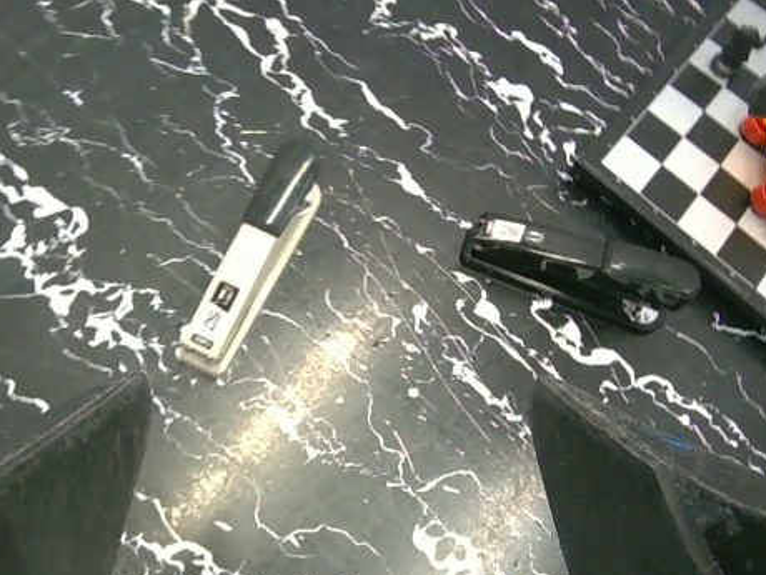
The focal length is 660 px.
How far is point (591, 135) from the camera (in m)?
0.519
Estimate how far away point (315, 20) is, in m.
0.514
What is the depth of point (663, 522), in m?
0.089
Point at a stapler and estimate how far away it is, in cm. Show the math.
Location: (613, 280)
Edges: (472, 226), (681, 305)
Size in pixels = √((681 - 472)² + (305 - 226)²) = 223 px
True size ≈ 14.5 cm
Depth = focal length × true size / size in pixels = 660 × 14.5 / 223 = 42.9 cm
